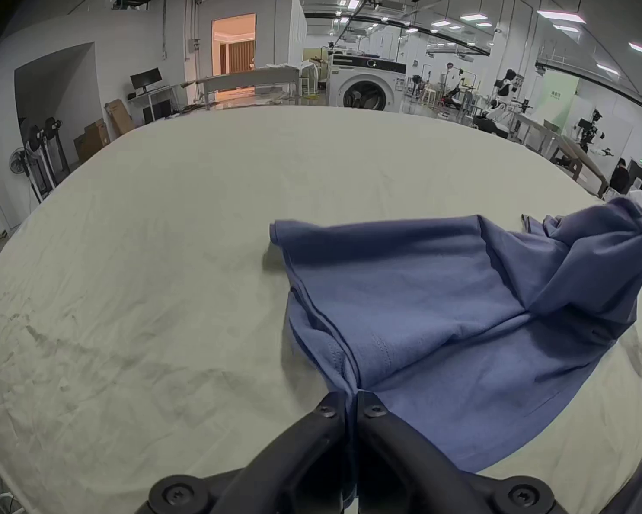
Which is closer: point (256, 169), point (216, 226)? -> point (216, 226)
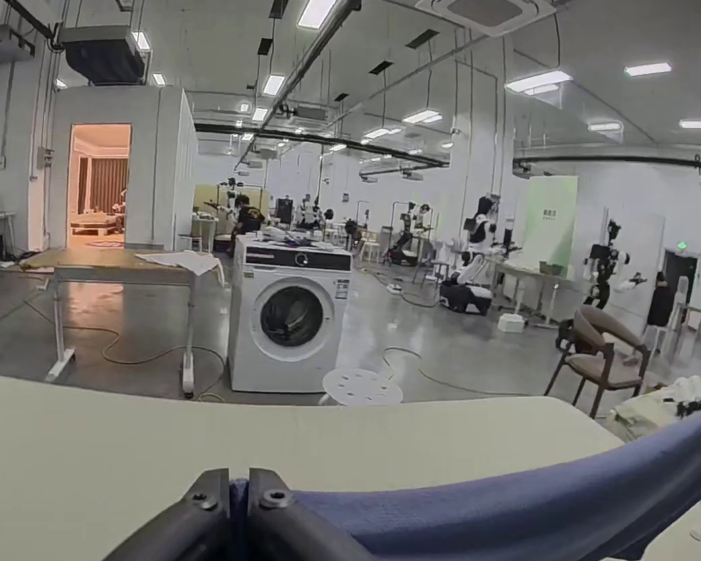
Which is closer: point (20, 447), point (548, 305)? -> point (20, 447)
